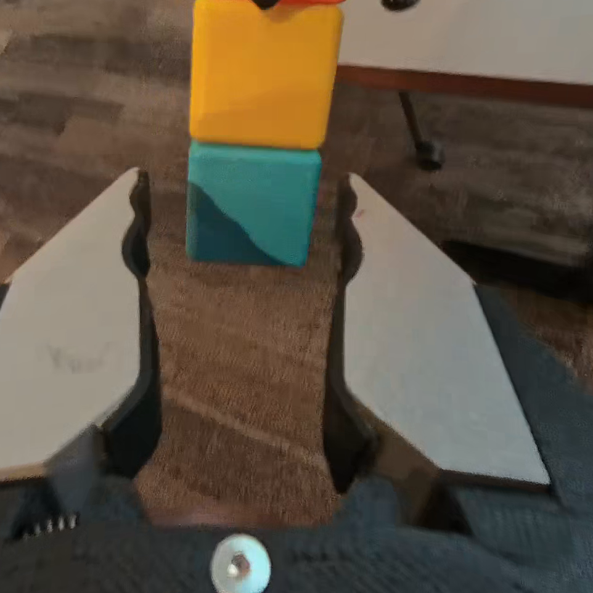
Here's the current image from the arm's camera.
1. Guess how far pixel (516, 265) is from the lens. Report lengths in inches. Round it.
It's 42 inches away.
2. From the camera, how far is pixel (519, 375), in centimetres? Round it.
Maybe 8 centimetres.
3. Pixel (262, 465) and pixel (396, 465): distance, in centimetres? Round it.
My estimate is 109 centimetres.
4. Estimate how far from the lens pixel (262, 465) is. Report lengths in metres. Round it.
Roughly 1.11 metres from the viewpoint.
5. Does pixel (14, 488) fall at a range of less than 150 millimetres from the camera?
Yep
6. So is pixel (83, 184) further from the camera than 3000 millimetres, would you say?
Nope
